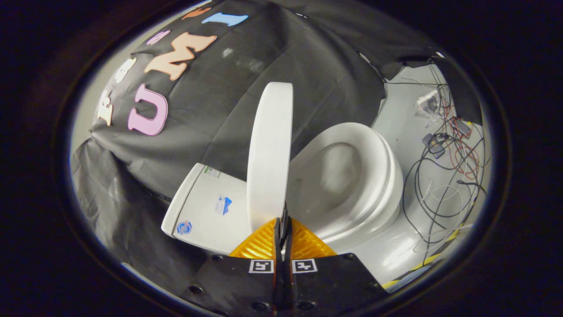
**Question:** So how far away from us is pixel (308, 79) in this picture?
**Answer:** 0.593 meters

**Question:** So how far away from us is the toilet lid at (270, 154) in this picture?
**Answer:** 0.120 meters

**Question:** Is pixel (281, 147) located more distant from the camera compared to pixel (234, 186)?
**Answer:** no

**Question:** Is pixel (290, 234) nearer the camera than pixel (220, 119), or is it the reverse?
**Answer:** pixel (290, 234)

